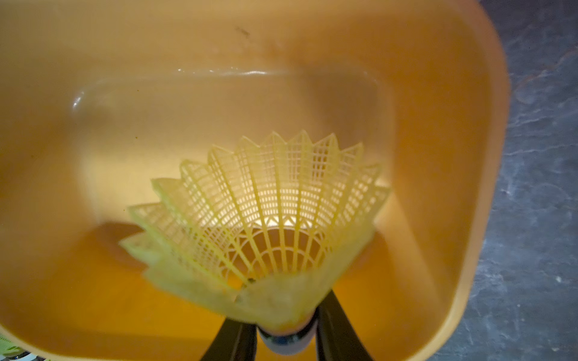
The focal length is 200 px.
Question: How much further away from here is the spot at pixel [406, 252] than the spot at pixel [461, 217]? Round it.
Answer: Looks like 4 centimeters.

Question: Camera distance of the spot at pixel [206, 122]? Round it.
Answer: 14 centimeters or so.

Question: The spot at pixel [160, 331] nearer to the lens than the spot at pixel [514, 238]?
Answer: yes

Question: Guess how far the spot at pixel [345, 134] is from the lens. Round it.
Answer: About 13 centimeters.

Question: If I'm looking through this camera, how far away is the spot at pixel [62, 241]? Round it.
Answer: 14 centimeters from the camera.

